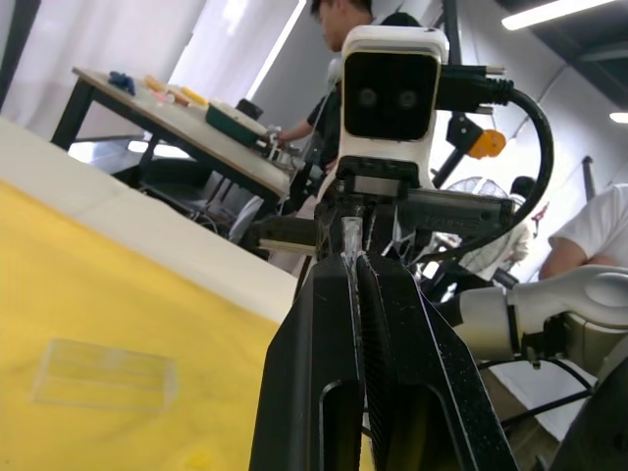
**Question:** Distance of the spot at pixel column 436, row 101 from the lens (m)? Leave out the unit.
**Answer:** 0.184

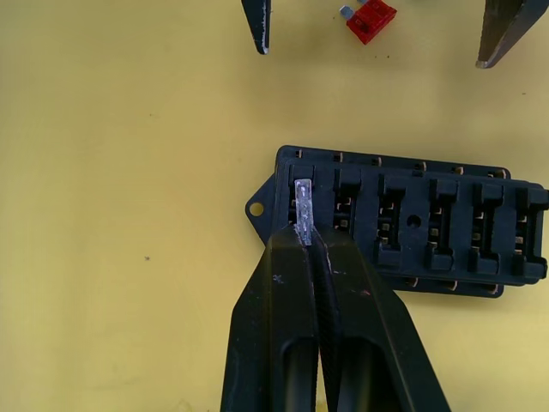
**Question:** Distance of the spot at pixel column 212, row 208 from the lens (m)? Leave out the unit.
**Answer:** 0.130

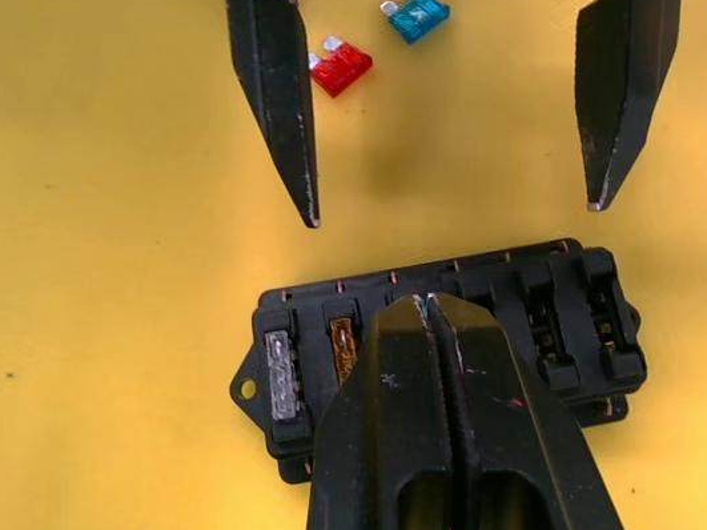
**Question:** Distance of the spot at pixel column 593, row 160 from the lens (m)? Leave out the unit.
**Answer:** 0.127

